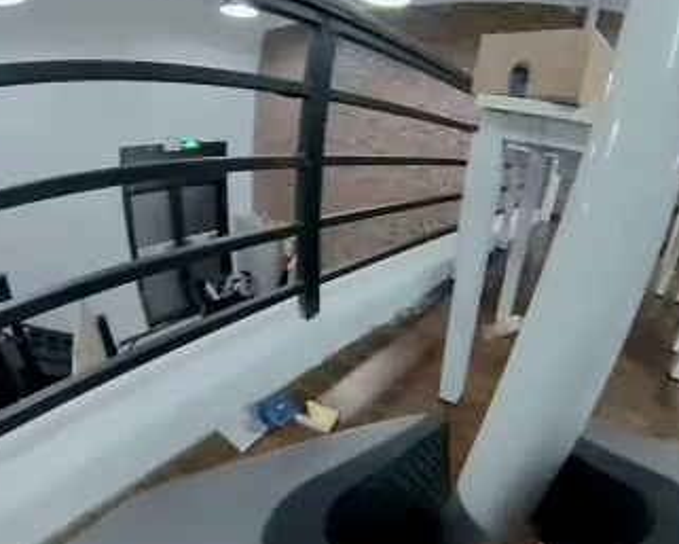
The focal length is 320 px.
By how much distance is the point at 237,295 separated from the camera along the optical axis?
20.768ft

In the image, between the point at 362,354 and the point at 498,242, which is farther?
the point at 498,242

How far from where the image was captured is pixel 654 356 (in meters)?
0.813

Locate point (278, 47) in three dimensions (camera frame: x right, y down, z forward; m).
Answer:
(-1.422, -4.045, 5.517)

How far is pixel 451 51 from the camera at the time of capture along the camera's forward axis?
3225 millimetres

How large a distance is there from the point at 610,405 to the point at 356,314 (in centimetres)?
88.2

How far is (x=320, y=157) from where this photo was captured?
864mm

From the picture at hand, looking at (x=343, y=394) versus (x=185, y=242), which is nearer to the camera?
(x=343, y=394)

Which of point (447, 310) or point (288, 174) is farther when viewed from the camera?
point (288, 174)

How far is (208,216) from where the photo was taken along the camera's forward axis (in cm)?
640.8

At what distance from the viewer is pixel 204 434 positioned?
2.516 feet

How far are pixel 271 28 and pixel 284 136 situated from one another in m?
2.263

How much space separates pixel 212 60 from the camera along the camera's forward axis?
515.6 centimetres

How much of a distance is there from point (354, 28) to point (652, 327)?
1.717 m

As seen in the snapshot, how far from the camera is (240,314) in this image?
2.873ft

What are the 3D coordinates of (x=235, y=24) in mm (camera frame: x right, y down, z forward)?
(-2192, -4239, 5145)

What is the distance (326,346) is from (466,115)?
338.9 centimetres

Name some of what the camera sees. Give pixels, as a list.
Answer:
- slanted white pole [612,219]
